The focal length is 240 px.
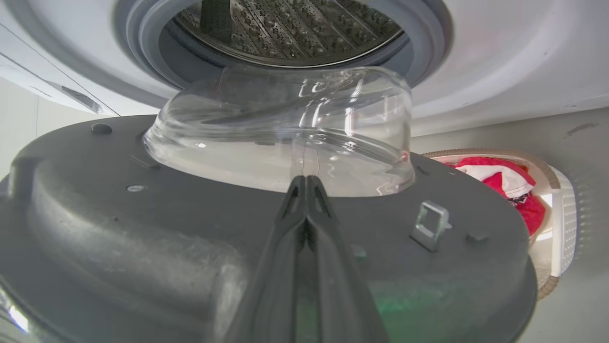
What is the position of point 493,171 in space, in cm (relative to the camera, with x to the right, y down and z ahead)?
(35.1, 0.4, 41.7)

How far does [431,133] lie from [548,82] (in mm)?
273

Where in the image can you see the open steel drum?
[295, 33]

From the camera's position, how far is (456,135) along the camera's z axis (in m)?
0.521

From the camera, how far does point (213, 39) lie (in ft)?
1.289

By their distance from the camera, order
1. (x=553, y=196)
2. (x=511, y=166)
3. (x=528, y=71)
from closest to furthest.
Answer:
1. (x=528, y=71)
2. (x=553, y=196)
3. (x=511, y=166)

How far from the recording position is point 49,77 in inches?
10.40

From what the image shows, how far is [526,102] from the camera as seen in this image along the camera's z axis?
0.334 metres

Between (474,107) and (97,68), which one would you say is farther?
(474,107)

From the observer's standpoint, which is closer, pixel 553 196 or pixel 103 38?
pixel 103 38

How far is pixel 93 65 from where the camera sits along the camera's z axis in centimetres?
25.7

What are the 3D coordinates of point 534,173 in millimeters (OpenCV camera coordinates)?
(343, 7, 330)

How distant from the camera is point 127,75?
29.7 cm

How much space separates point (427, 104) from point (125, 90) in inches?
17.95

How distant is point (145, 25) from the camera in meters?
0.194

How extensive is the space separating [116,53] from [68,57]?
0.146 ft

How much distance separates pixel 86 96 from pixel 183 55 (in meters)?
0.165

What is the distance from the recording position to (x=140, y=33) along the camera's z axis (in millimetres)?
205
